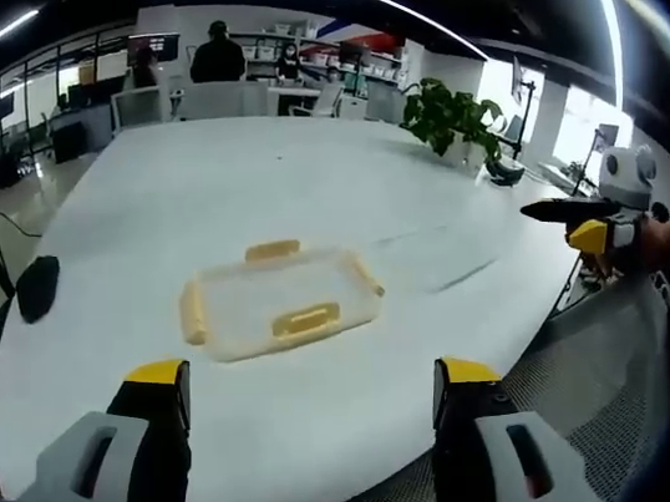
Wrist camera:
how much further back is the spot at (349, 322) compared to the spot at (219, 421)
Answer in millimeters. Answer in JSON.
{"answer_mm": 100}
Guess how far the spot at (177, 45) is from the lens. Answer in millimeters. Answer in JSON.
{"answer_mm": 1938}
Let me know the depth of the spot at (465, 251). Answer in millimeters. Answer in JSON.
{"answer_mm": 395}
From where the camera stands, is the spot at (369, 257) or the spot at (142, 130) closer? Answer in JSON.
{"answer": "spot at (369, 257)"}
please estimate depth for the spot at (462, 254)
Answer in millimeters. Answer in JSON.
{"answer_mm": 386}
